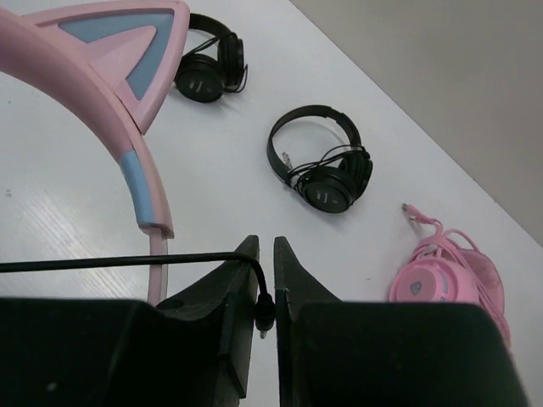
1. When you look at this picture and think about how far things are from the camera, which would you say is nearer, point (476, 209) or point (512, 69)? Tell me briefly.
Pretty sure it's point (512, 69).
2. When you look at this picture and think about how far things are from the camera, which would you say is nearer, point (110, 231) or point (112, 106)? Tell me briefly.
Pretty sure it's point (112, 106).
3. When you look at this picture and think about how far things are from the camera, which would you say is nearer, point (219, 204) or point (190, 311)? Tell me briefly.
Pretty sure it's point (190, 311).
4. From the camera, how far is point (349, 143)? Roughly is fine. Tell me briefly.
Looks like 56 cm.
